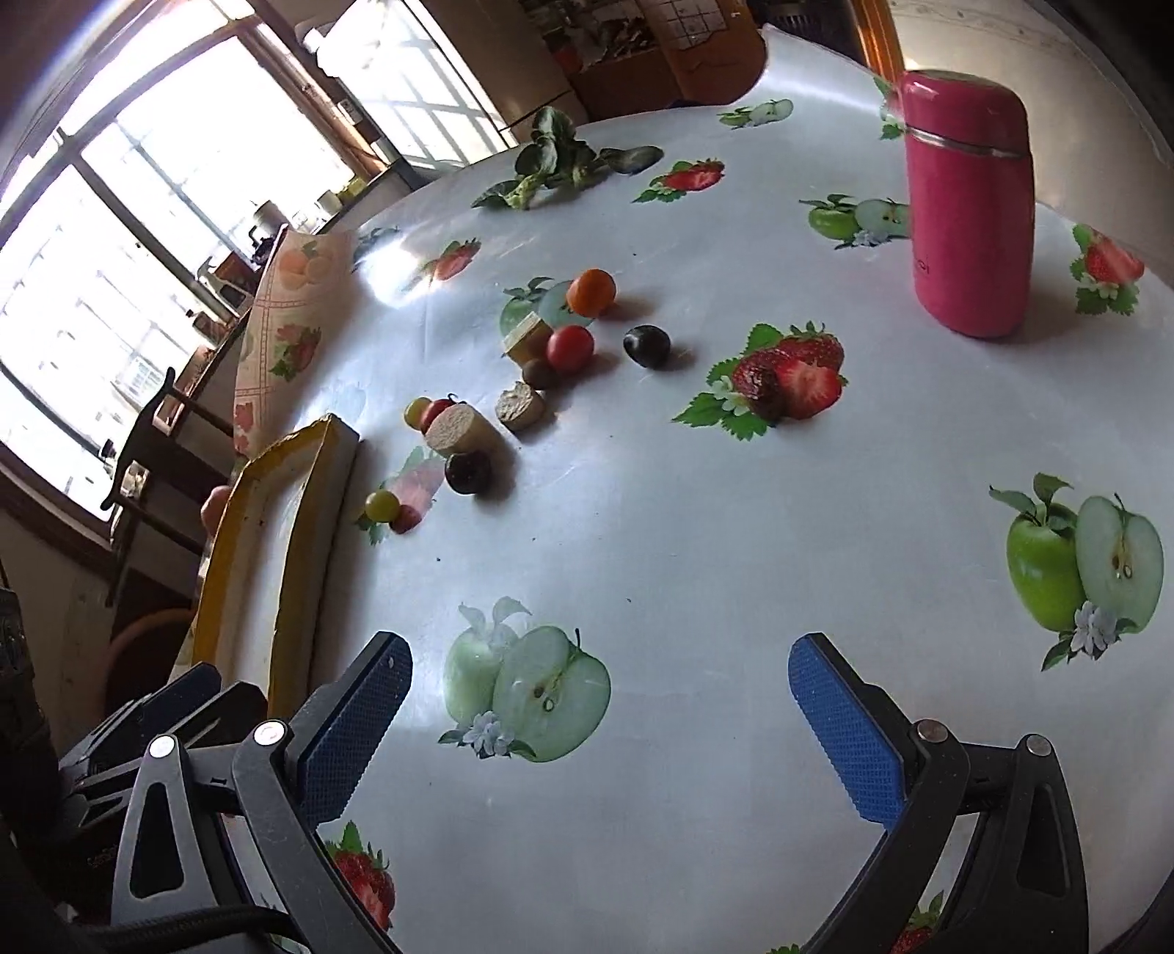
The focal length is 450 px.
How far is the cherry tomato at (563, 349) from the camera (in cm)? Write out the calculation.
Real size ≈ 3.0 cm
Endpoints: (546, 349), (593, 349)
Size in the image = 593 − 546 = 47 px
Depth = focal length × real size / size in the image = 450 × 3.0 / 47 = 28.7 cm
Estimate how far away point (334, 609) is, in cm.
28.3
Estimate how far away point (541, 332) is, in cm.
28.4
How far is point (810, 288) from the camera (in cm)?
22.8
